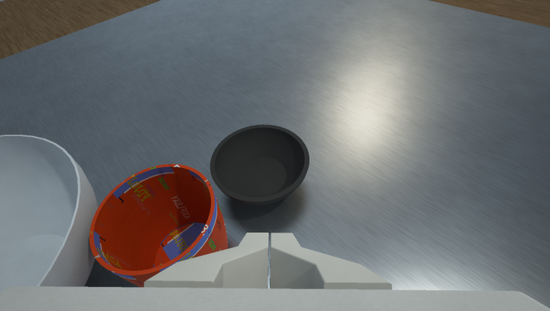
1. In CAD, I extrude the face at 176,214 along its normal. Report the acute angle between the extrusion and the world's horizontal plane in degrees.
8
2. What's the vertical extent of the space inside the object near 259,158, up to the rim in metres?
0.026
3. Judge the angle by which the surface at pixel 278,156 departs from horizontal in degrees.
43
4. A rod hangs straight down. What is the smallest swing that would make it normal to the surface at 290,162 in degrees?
47
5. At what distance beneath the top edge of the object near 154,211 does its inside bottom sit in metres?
0.072
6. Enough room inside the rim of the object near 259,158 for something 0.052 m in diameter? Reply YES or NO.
YES
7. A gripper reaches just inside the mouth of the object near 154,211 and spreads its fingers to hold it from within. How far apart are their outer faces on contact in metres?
0.069
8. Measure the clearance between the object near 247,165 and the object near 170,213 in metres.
0.014
